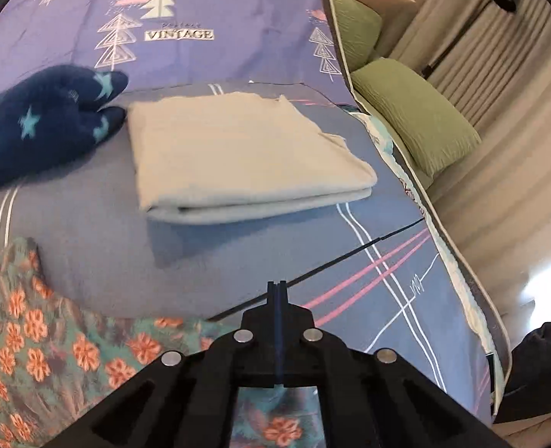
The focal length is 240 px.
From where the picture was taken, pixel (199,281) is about six inches away.
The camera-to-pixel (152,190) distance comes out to five inches.
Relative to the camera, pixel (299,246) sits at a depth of seven inches.
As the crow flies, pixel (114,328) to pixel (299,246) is six inches.
